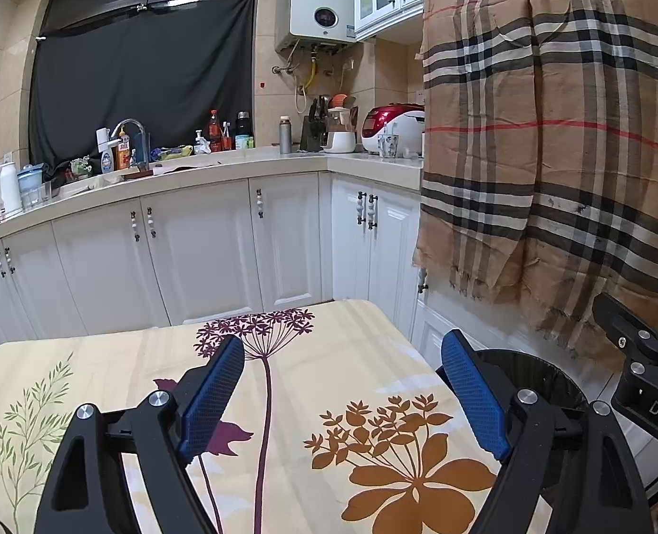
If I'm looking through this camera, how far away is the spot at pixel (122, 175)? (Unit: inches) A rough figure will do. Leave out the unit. 46
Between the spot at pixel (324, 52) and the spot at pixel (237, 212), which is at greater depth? spot at pixel (324, 52)
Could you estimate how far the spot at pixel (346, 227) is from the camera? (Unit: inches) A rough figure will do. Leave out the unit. 46
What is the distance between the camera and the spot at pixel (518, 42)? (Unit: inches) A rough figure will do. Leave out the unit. 12
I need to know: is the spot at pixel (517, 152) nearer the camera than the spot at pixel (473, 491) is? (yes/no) no
